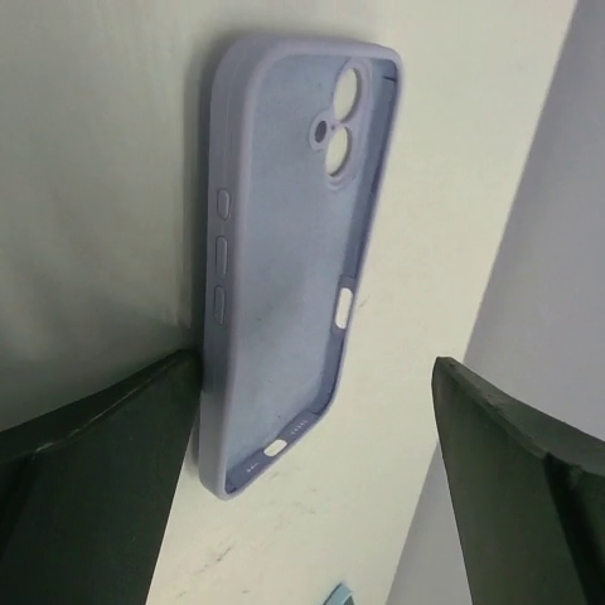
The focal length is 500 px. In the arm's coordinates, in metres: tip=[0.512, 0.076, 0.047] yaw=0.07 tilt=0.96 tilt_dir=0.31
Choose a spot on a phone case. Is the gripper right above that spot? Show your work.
Phone case: at (288, 252)
Going straight down, the gripper lands at: (252, 331)
Offset right in the image ≈ 0.018 m
Offset up in the image ≈ 0.021 m
Image right, in the arm's axes = (cos(yaw), sin(yaw)) = (cos(0.07), sin(0.07)) = (0.998, 0.070)
Image up, in the arm's axes = (-sin(yaw), cos(yaw)) = (-0.070, 0.998)
Move = offset right × image right + offset up × image up = 0.018 × (0.998, 0.070) + 0.021 × (-0.070, 0.998) = (0.016, 0.022) m
Target = tip + move = (0.512, 0.076) + (0.016, 0.022) = (0.528, 0.098) m
Length of the move = √(0.016² + 0.022²) = 0.027 m
Lined up (within 0.02 m)? 0.027 ≥ 0.02, so no
